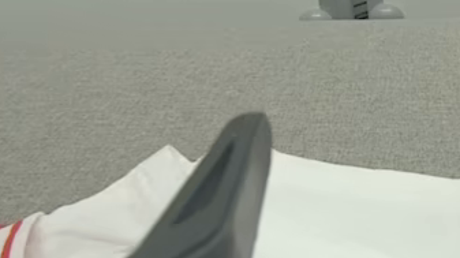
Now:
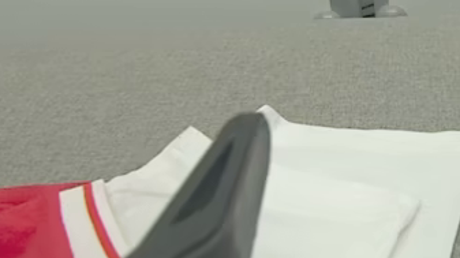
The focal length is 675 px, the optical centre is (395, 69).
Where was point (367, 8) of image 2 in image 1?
[360, 7]
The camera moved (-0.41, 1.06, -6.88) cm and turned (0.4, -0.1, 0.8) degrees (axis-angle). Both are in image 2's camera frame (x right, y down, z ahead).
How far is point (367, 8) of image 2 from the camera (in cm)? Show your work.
In image 1: (360, 7)
Lens distortion: small
Without the rotation = (360, 7) rotated by (-0.4, 0.1, -0.8) degrees = (360, 12)
Disparity in x = 360 − 367 = -7 px, too small to triangulate
Estimated depth ≈ 80.2 cm
